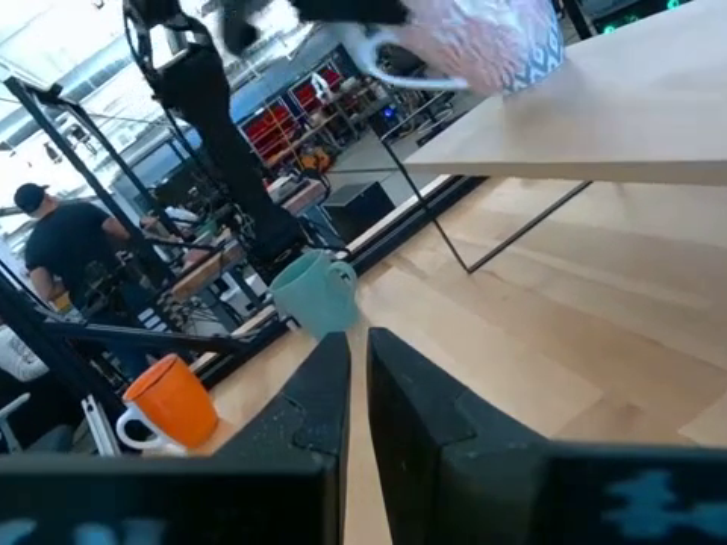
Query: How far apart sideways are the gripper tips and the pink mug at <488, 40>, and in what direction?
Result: right 12.6cm
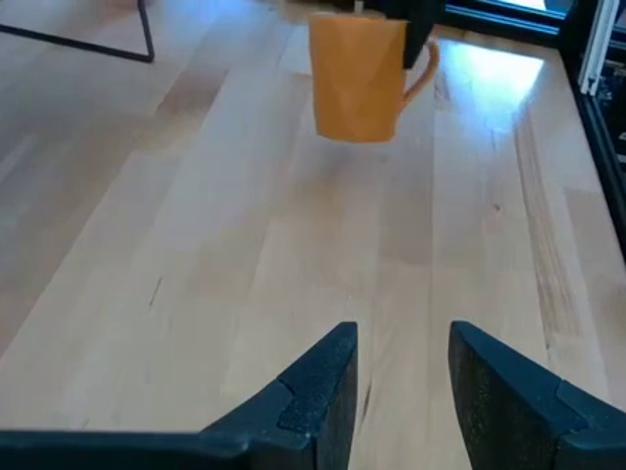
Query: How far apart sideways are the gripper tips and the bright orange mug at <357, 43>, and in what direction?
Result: left 1.3cm
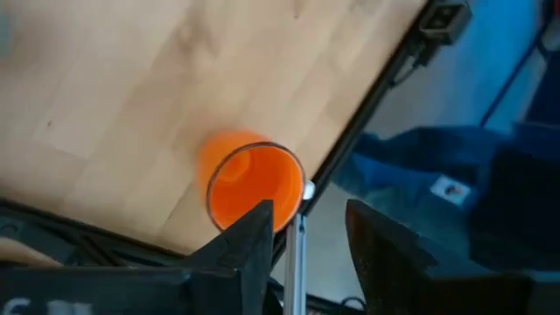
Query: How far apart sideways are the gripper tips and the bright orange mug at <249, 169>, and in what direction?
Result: left 5.0cm
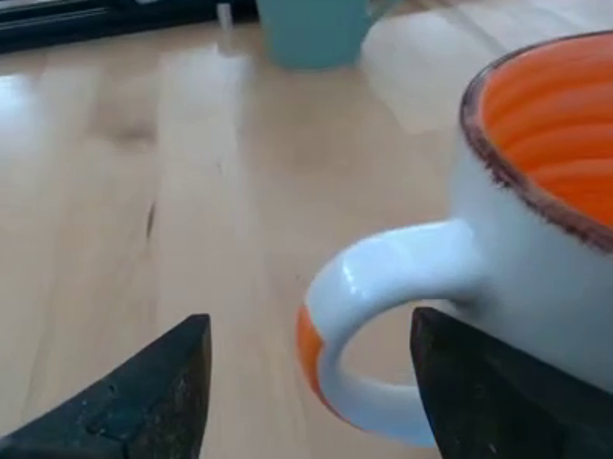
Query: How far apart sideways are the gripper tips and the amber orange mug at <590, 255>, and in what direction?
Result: right 3.2cm
